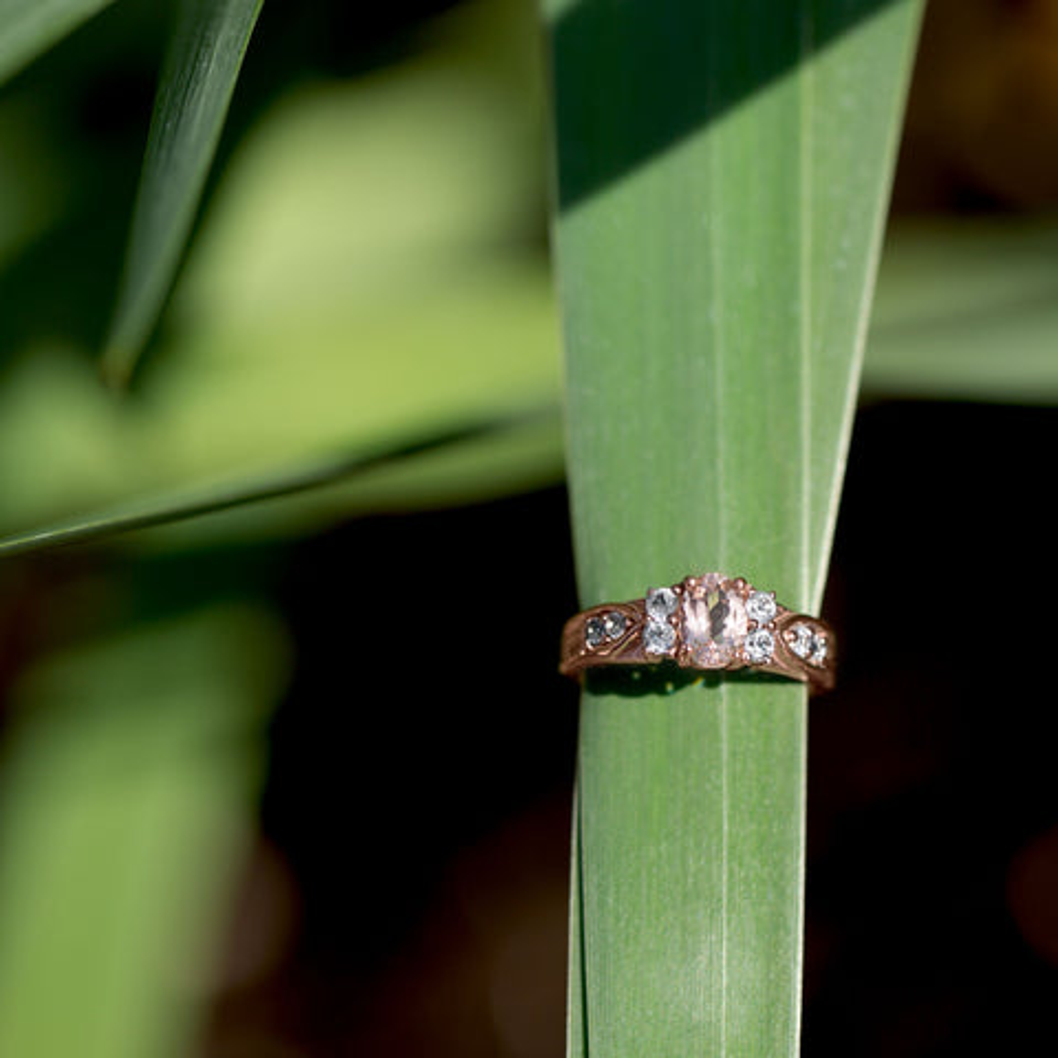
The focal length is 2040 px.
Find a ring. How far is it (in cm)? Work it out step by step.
Pixel: (702, 633)
Edges: (565, 627), (834, 640)
Span in the image = √((834 - 565)² + (640 - 627)²) = 269 px
Real span ≈ 2.0 cm
Depth = focal length · real span / span in the image = 2040 · 2.0 / 269 = 15.2 cm
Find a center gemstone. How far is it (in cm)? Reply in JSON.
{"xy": [713, 622], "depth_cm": 14.9}
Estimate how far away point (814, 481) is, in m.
0.15
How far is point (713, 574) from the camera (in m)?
0.15
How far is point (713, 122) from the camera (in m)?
0.16
